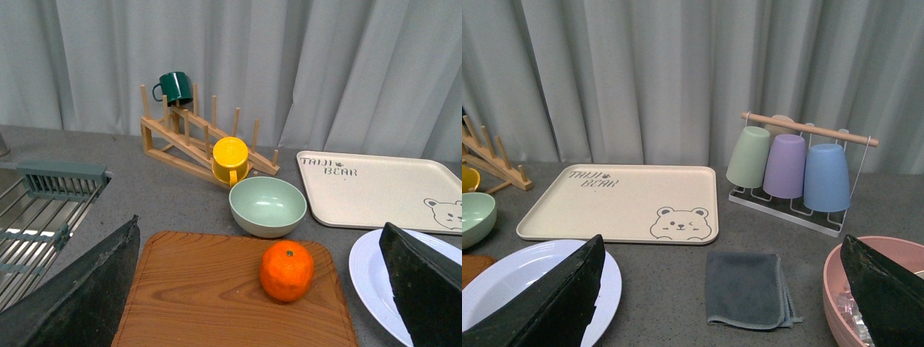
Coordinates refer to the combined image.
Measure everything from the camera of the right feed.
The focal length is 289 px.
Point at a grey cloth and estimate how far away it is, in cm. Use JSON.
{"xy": [745, 287], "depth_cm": 43.0}
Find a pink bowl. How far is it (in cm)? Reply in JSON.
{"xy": [831, 297], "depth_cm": 31.9}
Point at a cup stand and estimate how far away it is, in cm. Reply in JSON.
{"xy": [807, 134], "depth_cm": 57.3}
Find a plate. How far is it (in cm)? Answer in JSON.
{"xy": [506, 286], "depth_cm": 41.1}
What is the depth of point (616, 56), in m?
0.633
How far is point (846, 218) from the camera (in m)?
0.593
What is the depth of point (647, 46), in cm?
63.4
